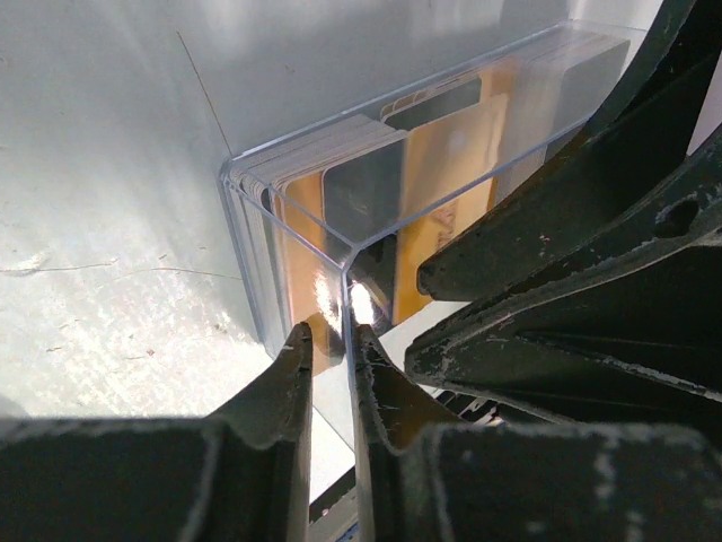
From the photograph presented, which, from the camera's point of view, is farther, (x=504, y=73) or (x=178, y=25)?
(x=504, y=73)

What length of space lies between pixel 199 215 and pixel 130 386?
66 millimetres

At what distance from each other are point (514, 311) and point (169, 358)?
0.119 metres

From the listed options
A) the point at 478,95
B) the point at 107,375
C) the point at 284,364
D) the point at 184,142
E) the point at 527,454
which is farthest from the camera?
the point at 478,95

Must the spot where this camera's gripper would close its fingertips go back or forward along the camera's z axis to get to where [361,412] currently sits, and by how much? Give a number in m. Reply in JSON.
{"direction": "back", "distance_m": 0.068}

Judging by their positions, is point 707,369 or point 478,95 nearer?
point 707,369

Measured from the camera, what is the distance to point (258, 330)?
19.5 centimetres

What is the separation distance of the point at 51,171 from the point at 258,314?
0.299 feet

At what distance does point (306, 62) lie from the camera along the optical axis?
0.488 feet

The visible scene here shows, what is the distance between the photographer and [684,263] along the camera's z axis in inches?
4.24

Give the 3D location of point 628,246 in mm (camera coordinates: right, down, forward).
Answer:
(58, -5, 107)

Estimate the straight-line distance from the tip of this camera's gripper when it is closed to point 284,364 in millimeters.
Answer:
44

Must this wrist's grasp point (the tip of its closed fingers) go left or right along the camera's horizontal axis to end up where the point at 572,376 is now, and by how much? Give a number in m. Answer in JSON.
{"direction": "right", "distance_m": 0.063}

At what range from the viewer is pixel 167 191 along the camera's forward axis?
0.455 ft

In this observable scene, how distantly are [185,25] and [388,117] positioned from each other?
74mm

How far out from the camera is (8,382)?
0.133m

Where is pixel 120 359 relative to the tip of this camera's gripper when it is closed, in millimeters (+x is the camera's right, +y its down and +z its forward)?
(-72, 10, 7)

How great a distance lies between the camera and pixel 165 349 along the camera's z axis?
6.56 inches

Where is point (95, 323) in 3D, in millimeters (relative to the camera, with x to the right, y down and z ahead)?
(-81, 16, 143)

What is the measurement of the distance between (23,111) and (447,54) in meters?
0.146

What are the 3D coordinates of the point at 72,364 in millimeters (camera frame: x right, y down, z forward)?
(-89, 29, 145)

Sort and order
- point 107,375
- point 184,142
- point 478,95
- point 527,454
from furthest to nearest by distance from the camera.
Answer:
point 478,95 → point 107,375 → point 184,142 → point 527,454

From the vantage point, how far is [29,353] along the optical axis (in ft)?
0.439

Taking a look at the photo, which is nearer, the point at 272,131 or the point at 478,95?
the point at 272,131

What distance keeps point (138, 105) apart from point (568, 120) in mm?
167

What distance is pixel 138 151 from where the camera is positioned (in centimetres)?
12.7

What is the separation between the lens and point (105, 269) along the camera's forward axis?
137 millimetres
